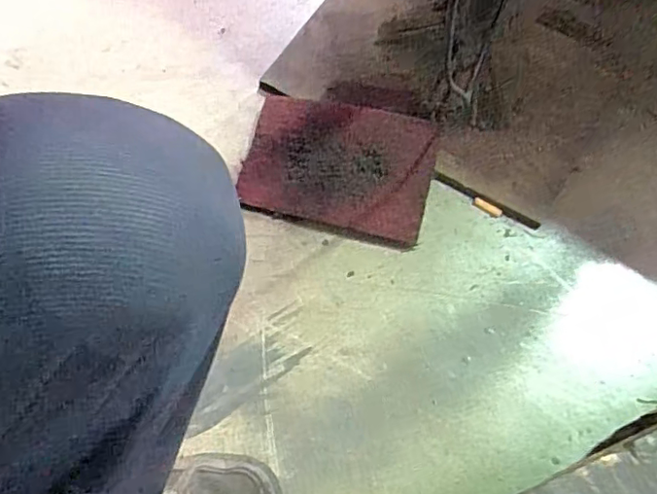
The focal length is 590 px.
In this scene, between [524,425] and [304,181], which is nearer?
[524,425]

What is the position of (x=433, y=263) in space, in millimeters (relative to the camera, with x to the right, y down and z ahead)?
(120, 18, 666)

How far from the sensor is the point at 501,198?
2.276ft

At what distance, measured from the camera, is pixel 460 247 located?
0.67 metres

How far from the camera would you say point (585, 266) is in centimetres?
66.5

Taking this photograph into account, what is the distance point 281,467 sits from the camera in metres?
0.58

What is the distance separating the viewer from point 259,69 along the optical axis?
783 millimetres

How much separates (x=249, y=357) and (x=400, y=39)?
0.46 meters

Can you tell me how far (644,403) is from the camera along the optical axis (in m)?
0.59

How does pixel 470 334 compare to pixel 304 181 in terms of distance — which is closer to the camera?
pixel 470 334

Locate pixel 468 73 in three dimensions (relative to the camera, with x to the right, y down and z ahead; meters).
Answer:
(0.171, -0.212, 0.715)

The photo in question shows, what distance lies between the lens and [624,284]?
0.66m

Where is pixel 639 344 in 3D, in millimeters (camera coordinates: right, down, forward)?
(329, 103, 619)

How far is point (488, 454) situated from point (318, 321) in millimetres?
220

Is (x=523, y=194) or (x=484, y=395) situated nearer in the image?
(x=484, y=395)

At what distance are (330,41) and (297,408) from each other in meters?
0.48

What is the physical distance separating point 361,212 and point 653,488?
1.282 feet

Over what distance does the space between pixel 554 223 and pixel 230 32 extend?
0.50 metres

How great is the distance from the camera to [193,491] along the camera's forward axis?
0.53m

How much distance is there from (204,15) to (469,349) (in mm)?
593

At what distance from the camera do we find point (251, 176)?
2.339 ft
